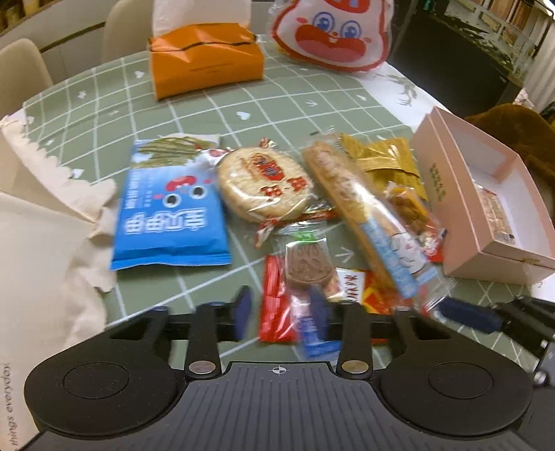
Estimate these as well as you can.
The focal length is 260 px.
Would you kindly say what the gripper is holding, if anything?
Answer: The gripper doesn't appear to be holding anything.
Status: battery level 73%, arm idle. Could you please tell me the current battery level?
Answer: The battery level is 73%.
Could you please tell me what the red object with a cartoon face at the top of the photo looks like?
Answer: A soft, plush-like item
What's the depth of the spot at (307, 267) in this frame (m)? Roughly is fine. Format: JSON
Answer: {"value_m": 0.18}
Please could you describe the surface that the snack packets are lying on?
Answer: A table with a green-grey, white-striped covering
